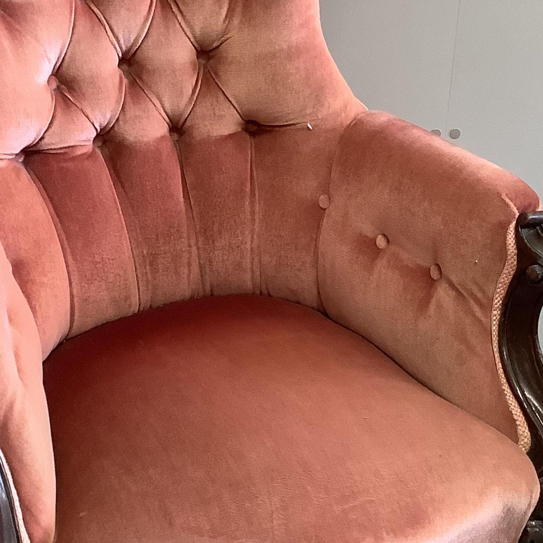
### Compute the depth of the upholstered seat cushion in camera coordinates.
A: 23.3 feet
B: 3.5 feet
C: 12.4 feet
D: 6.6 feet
B

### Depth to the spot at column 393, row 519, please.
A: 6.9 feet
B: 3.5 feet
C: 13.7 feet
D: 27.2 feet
B

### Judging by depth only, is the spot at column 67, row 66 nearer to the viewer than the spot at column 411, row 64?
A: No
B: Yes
B

